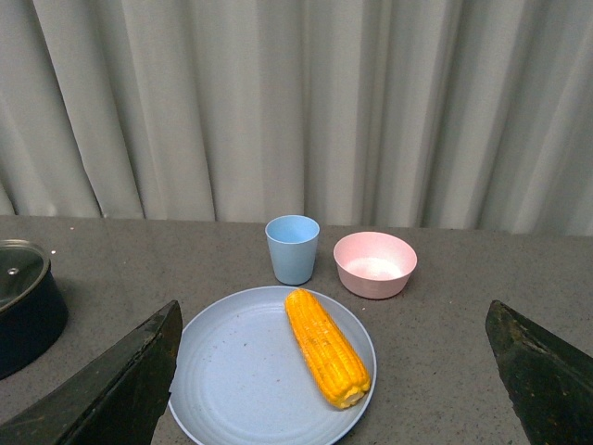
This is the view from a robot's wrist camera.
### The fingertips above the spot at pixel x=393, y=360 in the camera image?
Yes.

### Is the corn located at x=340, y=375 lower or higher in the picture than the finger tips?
In the picture, the corn located at x=340, y=375 appears lower than the finger tips.

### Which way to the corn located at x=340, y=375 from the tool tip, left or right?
With respect to the fingers, the corn located at x=340, y=375 is located on the right.

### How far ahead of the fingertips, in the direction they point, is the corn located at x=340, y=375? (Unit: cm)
Only counting the approach direction, the corn located at x=340, y=375 is forward of the fingertip plane by 16.3 cm.

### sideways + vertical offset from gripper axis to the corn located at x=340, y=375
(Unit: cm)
The alignment correction needed for the corn located at x=340, y=375 in the end effector's frame is 3.4 cm right and 23.5 cm down.

